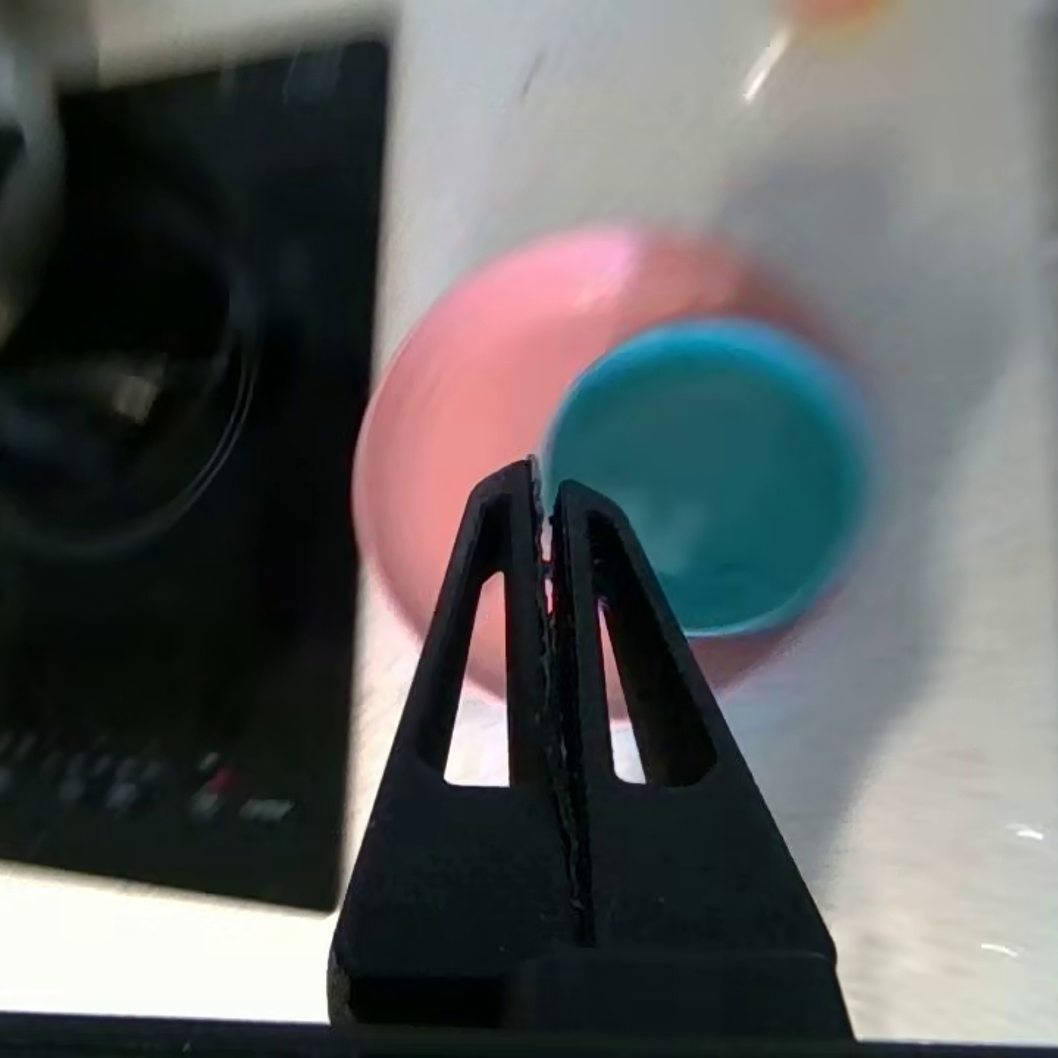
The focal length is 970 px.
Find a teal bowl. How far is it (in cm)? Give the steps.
Pixel: (711, 420)
Opposite edges: (612, 351), (837, 576)
Span in the image = sqrt((837 - 612)^2 + (576 - 351)^2) = 318 px
Real span: about 11.4 cm
Depth = focal length * real span / span in the image = 970 * 11.4 / 318 = 34.8 cm
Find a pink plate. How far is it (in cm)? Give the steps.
Pixel: (594, 284)
Opposite edges: (356, 518), (733, 255)
Span in the image = sqrt((733 - 356)^2 + (518 - 255)^2) = 460 px
Real span: about 19.2 cm
Depth = focal length * real span / span in the image = 970 * 19.2 / 460 = 40.5 cm
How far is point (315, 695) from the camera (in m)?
0.440
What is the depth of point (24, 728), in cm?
48.0
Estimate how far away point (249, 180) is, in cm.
49.4
